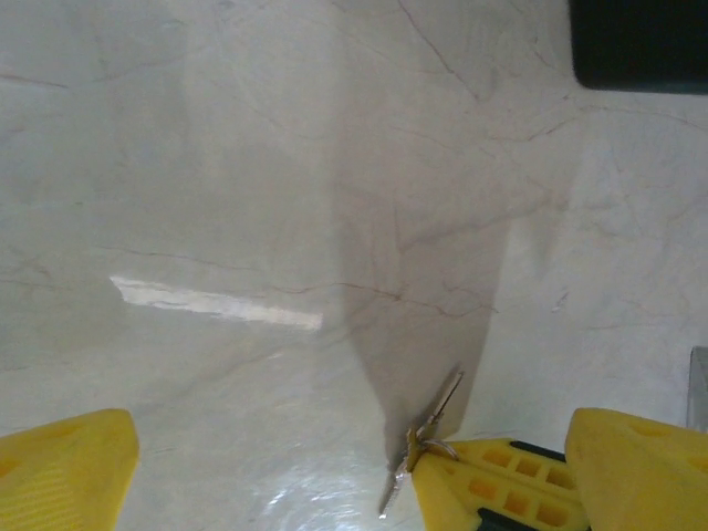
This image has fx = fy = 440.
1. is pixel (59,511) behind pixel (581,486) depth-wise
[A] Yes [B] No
[B]
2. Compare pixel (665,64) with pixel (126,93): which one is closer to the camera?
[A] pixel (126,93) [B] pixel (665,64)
[A]
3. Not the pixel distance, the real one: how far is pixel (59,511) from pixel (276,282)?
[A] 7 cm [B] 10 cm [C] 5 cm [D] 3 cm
[A]
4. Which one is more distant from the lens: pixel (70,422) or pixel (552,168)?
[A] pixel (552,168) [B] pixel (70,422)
[A]
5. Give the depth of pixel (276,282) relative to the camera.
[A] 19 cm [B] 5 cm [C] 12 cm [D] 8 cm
[C]
